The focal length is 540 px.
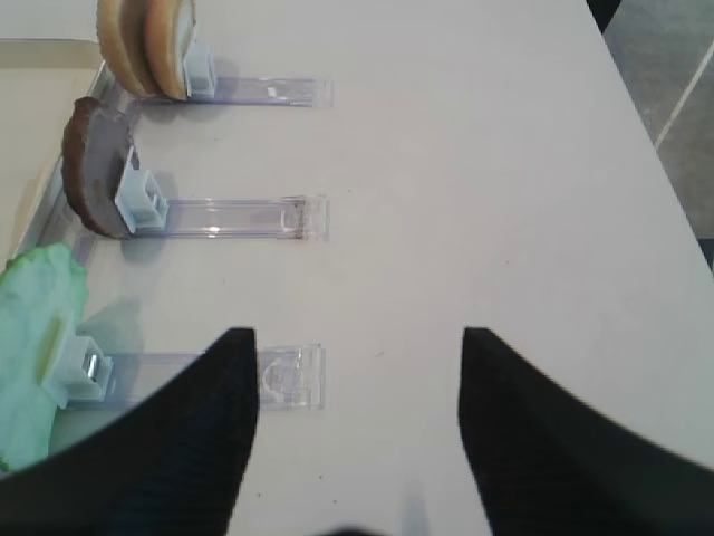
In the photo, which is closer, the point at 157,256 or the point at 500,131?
the point at 157,256

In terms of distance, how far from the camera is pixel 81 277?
32.7 cm

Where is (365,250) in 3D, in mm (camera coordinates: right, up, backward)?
(4, 0, -394)

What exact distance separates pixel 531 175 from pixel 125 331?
322 mm

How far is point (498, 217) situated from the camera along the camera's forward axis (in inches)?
16.31

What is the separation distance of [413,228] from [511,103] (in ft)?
0.57

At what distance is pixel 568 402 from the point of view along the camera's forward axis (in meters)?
0.09

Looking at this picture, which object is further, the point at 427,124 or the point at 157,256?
the point at 427,124

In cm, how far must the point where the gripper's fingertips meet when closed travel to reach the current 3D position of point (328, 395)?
21.6

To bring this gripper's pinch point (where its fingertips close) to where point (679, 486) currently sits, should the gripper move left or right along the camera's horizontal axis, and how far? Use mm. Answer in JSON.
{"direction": "right", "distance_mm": 36}

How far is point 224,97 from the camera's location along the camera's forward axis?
489mm

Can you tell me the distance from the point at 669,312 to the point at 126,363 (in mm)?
354

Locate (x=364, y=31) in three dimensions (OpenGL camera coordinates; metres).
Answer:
(0.004, 0.223, -0.557)

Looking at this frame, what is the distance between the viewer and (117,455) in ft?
0.23

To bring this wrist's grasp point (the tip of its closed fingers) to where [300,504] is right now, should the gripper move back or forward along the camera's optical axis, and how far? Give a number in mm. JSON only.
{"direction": "forward", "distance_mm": 171}

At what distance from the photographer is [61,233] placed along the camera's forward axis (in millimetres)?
397

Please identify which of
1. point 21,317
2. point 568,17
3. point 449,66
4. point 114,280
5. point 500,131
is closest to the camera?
point 21,317

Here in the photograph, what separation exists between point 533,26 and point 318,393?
0.45m

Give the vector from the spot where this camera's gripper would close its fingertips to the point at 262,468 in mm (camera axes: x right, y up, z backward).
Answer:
(-54, -95, -181)

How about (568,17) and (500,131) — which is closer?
(500,131)

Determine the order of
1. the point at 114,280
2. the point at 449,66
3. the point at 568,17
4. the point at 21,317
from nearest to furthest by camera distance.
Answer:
the point at 21,317 < the point at 114,280 < the point at 449,66 < the point at 568,17

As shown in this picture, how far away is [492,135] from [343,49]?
0.18m

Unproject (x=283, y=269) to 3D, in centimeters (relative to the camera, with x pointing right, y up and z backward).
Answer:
(-5.4, -1.3, -38.2)

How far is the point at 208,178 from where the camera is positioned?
43.3 cm

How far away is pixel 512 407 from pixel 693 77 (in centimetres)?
221.8

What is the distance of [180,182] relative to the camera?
429 millimetres

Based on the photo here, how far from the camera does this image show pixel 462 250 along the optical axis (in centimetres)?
39.5
